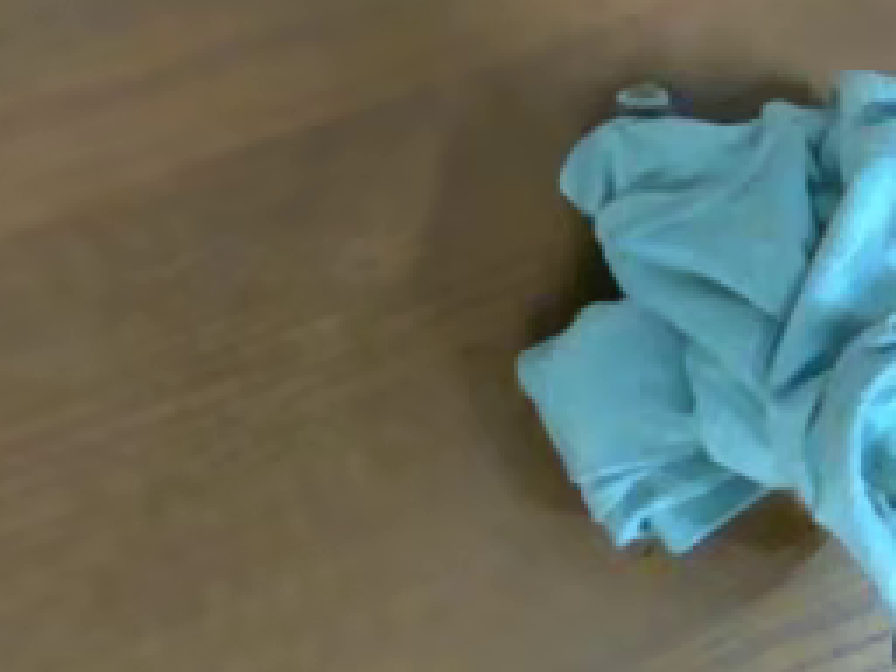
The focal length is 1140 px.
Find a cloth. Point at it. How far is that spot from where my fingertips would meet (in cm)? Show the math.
Where the fingertips would meet: at (348, 600), depth ~ 9.5 cm
Cloth: at (852, 250), depth ~ 34.7 cm
Ahead = object depth - fingertip depth = 34.7 - 9.5 = 25.2 cm
Right of the fingertips ~ 15.1 cm
Down from the fingertips ~ -1.8 cm
Total distance = sqrt(ahead**2 + right**2 + down**2) = sqrt(25.2**2 + 15.1**2 + (-1.8)**2) = 29.4 cm
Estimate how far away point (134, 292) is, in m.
0.42
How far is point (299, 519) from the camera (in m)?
0.40
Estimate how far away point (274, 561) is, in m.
0.40
